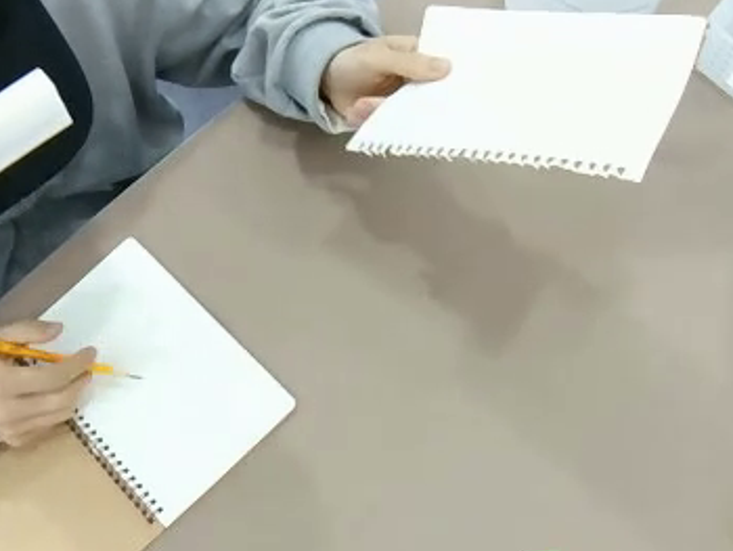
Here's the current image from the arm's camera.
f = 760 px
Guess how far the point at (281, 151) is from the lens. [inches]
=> 26.3
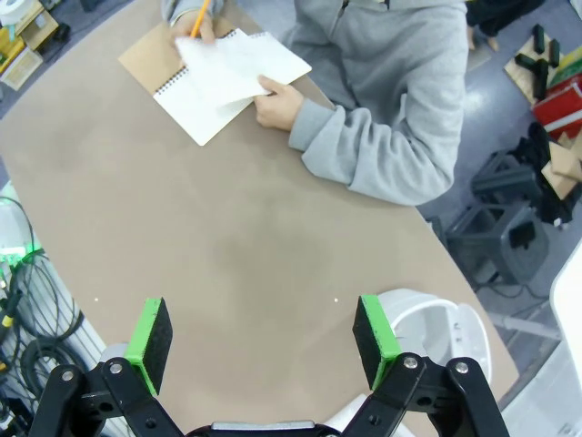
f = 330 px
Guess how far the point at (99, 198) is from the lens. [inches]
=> 20.7
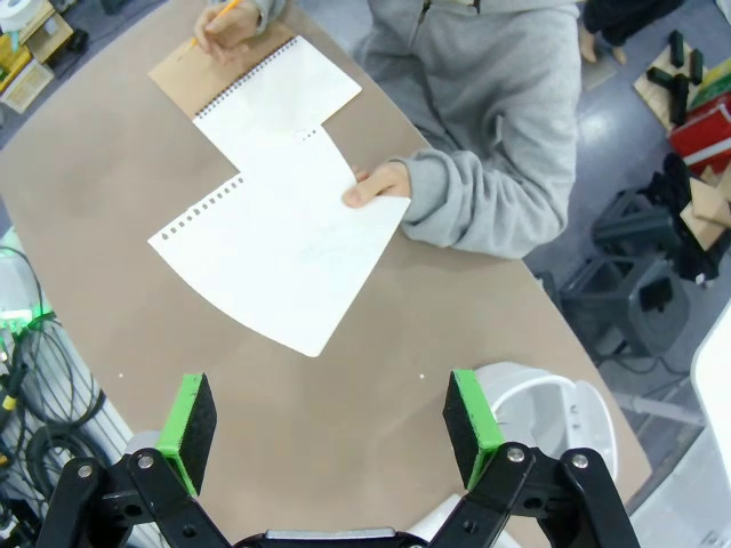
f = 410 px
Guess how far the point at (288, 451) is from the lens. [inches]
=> 20.8
